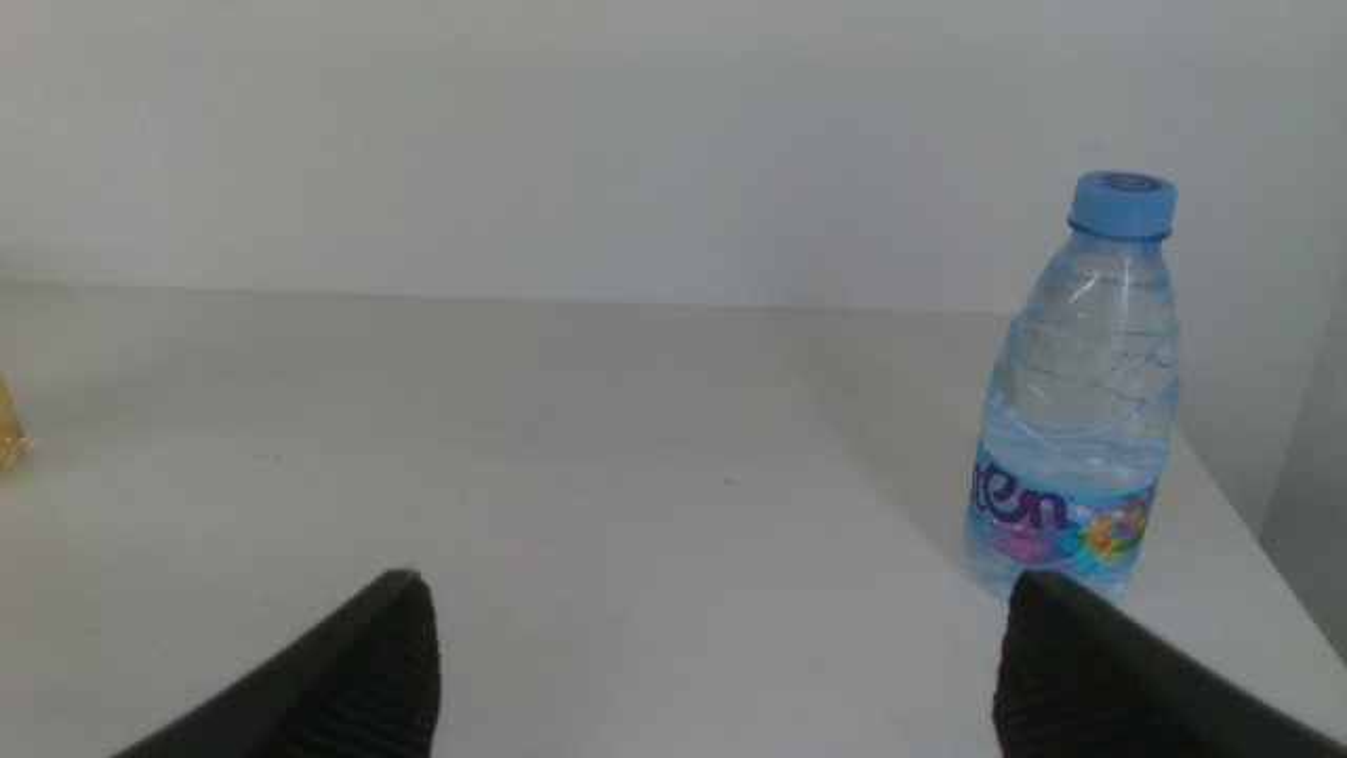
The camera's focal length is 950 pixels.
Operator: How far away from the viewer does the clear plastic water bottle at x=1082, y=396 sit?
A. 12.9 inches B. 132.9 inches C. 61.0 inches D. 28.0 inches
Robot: A
